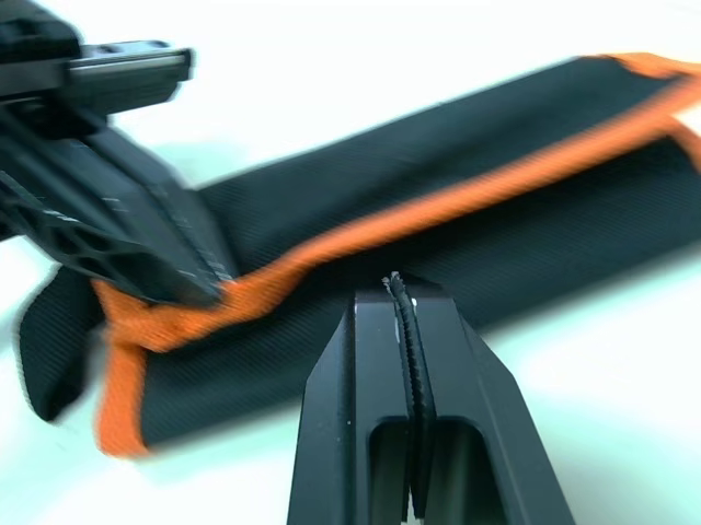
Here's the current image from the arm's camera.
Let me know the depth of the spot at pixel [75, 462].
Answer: 108 millimetres
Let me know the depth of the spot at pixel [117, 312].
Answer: 110 millimetres
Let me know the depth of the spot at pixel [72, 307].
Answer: 118 millimetres
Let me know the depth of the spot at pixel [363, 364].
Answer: 64 millimetres
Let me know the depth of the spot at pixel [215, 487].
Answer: 98 millimetres
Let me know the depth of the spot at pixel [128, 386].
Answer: 105 millimetres
